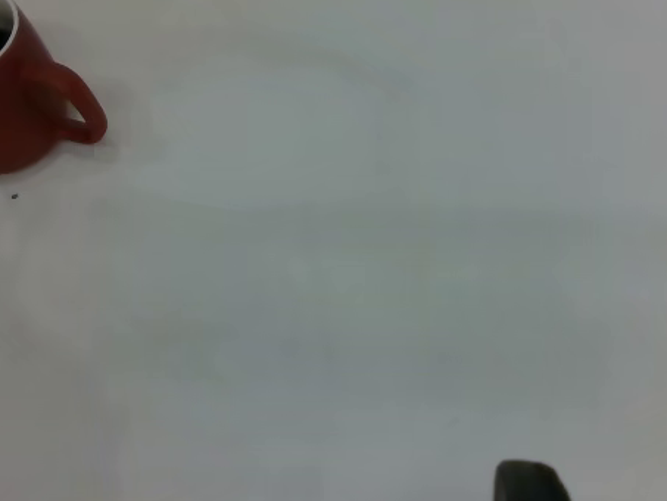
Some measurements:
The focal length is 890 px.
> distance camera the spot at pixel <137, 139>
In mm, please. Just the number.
595
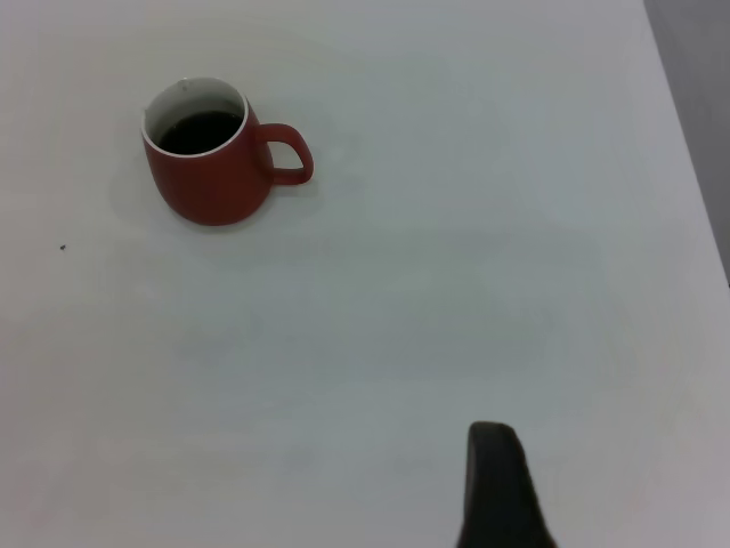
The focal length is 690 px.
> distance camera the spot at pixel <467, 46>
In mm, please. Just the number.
671
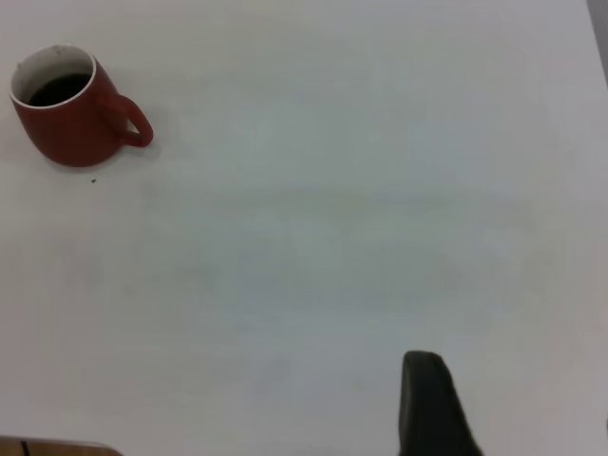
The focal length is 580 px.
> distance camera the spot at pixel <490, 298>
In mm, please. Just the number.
506
